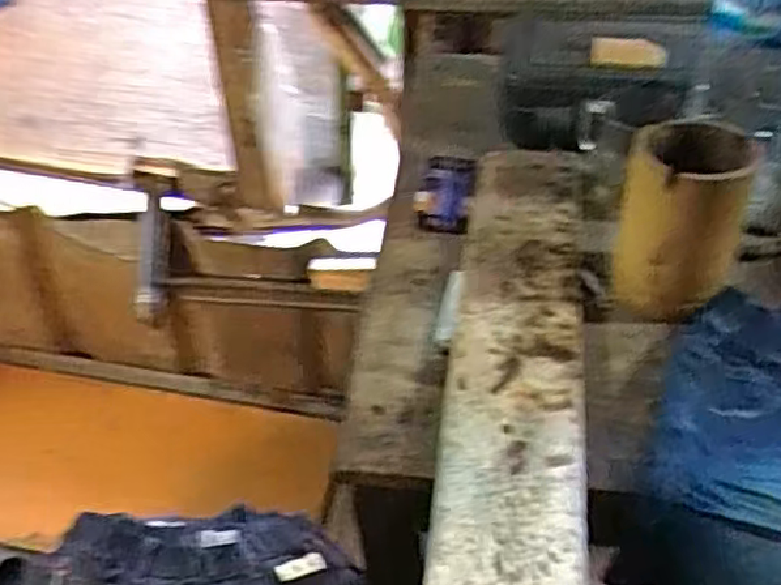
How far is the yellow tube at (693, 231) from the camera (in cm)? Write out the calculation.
Edges: (703, 117), (655, 320)
Real size ~ 16.5 cm
Size in the image = sqrt((703 - 655)**2 + (320 - 117)**2) = 209 px
Focal length ~ 810 px
Depth = focal length * real size / size in the image = 810 * 16.5 / 209 = 63.9 cm
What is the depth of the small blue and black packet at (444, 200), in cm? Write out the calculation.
Edges: (444, 156), (444, 233)
Real size ~ 7.5 cm
Size in the image = 233 - 156 = 77 px
Depth = focal length * real size / size in the image = 810 * 7.5 / 77 = 78.9 cm
